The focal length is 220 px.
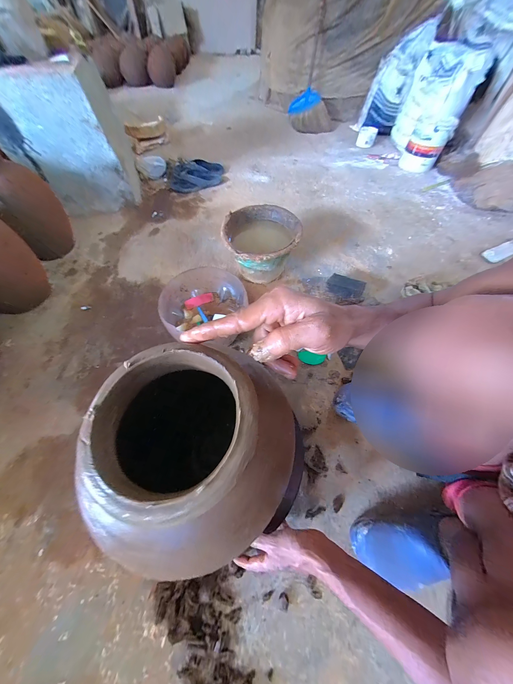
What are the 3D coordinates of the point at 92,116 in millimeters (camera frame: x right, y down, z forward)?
(-566, -777, 752)

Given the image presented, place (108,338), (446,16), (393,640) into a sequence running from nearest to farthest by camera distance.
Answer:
(393,640) → (108,338) → (446,16)

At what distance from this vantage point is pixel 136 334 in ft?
2.25

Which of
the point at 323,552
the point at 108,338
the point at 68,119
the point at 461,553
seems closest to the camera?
the point at 461,553

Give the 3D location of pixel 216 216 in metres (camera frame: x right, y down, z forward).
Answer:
(-0.182, -0.569, 0.988)

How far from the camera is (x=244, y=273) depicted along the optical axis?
75.5cm

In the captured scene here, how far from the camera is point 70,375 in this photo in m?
0.61

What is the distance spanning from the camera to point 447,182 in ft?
3.46

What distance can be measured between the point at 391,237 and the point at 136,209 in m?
1.11

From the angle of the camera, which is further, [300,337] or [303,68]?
[303,68]

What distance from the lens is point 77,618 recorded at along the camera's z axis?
39.3 cm

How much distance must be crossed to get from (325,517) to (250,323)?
0.50 meters

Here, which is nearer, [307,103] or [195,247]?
[195,247]

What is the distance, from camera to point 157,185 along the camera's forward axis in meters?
1.11

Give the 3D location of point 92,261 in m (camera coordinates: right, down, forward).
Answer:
(-0.625, -0.309, 0.834)

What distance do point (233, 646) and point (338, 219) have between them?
51.03 inches

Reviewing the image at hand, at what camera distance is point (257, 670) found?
1.217ft

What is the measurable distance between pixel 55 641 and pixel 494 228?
177.1cm

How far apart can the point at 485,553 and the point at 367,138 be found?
175.0 centimetres

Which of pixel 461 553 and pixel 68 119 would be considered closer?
pixel 461 553

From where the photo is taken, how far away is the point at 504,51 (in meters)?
0.87

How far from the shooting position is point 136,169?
107.3 centimetres

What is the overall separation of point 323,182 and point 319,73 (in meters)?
0.77
